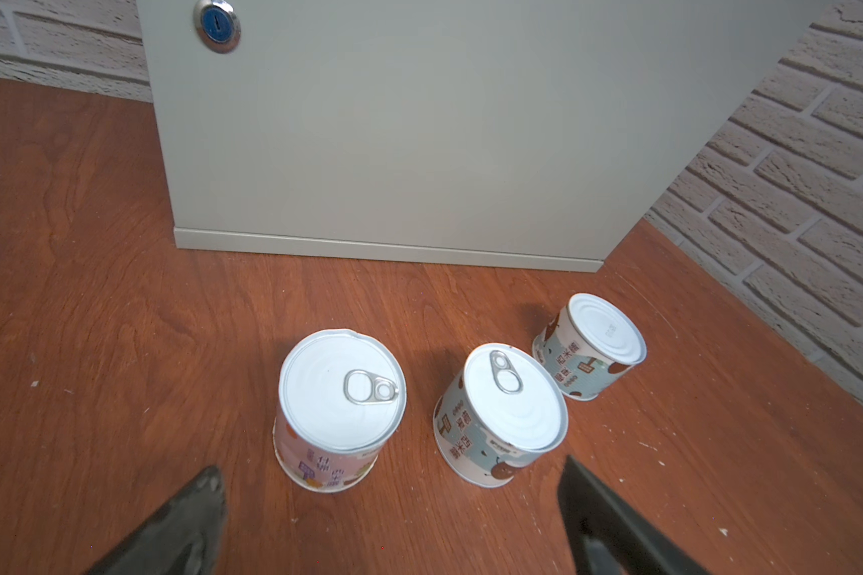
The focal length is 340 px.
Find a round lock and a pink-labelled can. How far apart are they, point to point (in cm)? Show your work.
Round lock: pixel (216, 22), depth ≈ 20.7 cm
Pink-labelled can: pixel (339, 410), depth ≈ 19.0 cm
Gap across the image ≈ 22.9 cm
Depth gap = 20.7 − 19.0 = 1.7 cm
Distance = √(gap across the image² + depth gap²) = √(22.9² + 1.7²) = 23.0 cm
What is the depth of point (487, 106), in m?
0.287
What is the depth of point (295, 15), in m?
0.216
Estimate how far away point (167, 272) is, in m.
0.290
